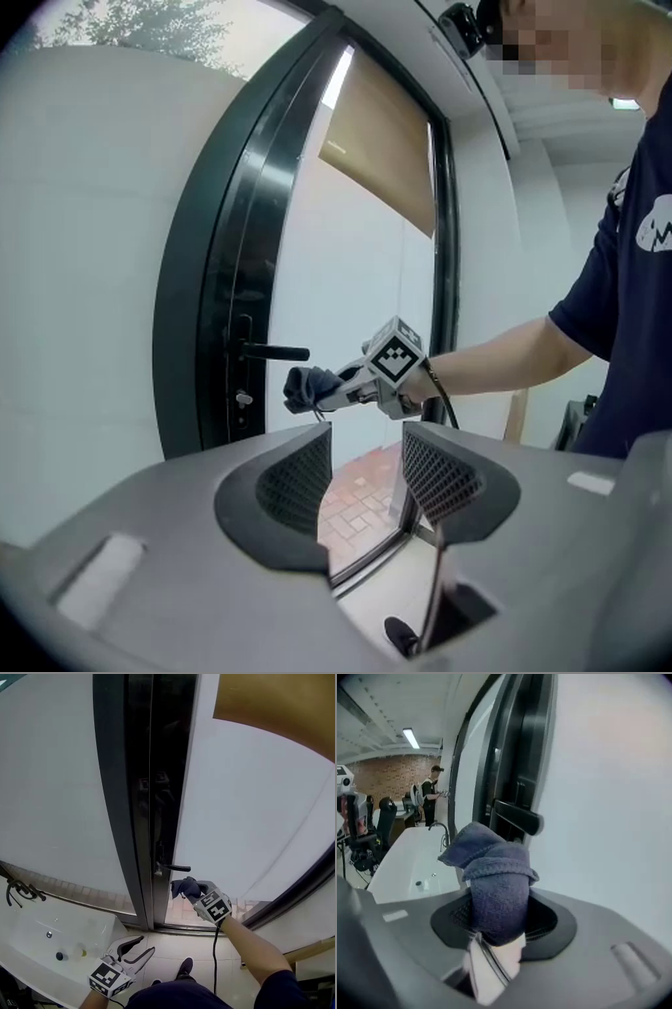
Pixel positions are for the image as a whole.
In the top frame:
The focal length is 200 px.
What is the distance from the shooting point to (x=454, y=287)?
2.588 ft

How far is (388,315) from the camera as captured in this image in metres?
0.596

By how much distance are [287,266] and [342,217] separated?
20.2 centimetres

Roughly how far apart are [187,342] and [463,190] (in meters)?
1.225

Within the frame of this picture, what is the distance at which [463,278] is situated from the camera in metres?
0.784

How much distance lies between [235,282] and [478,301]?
0.907 meters

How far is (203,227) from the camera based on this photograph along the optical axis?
0.249 metres

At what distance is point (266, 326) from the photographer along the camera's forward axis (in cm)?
37.2

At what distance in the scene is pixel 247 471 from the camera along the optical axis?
0.063m

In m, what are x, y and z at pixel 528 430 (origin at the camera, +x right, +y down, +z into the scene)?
(1.163, 0.608, 0.821)

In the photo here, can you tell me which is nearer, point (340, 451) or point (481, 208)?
point (340, 451)

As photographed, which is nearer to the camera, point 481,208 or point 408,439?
point 408,439

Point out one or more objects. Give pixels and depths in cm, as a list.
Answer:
- bunched dark blue cloth (308, 387): 32.1 cm

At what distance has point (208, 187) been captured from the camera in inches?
9.42

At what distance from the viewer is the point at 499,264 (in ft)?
2.175

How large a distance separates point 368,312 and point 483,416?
0.723m

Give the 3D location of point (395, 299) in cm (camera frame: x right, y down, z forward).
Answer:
(19.1, -11.8, 61.3)

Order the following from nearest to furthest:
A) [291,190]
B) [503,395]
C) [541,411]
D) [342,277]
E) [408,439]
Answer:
1. [408,439]
2. [291,190]
3. [342,277]
4. [503,395]
5. [541,411]
